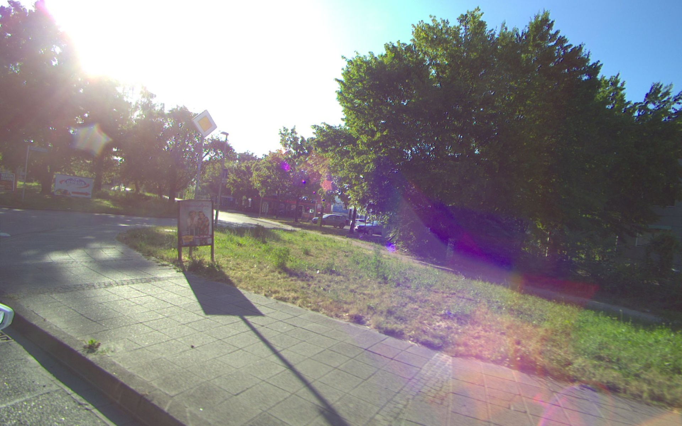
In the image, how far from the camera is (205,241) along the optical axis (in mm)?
7113

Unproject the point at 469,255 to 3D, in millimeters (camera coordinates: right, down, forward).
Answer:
(5092, 1293, 14109)

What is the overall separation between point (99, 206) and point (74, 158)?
7.93 meters

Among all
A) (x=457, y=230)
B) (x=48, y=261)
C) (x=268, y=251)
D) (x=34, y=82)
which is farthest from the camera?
(x=34, y=82)

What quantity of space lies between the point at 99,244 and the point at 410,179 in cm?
989

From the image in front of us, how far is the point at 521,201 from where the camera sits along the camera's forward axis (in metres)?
16.1

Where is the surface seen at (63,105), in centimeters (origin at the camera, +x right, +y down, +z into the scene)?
(-1879, -756, 2358)

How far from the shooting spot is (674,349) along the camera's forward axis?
15.7 feet

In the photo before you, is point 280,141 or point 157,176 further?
point 280,141

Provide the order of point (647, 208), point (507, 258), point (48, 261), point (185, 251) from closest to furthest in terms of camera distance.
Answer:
1. point (48, 261)
2. point (185, 251)
3. point (507, 258)
4. point (647, 208)

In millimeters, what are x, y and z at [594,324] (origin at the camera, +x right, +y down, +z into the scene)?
(4299, 1671, 5980)

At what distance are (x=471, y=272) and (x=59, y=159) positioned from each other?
1062 inches

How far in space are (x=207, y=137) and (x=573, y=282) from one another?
37.5ft

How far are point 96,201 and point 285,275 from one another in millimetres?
25610

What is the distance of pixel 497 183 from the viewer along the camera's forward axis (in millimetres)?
13694

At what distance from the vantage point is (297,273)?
7.37 m

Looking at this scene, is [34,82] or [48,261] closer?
[48,261]

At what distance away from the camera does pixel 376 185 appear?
13919mm

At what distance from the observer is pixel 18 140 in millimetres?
25240

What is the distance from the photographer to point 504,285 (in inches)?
393

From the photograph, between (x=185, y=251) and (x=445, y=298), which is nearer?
(x=445, y=298)

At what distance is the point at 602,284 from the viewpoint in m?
10.5

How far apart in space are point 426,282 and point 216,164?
31665 millimetres
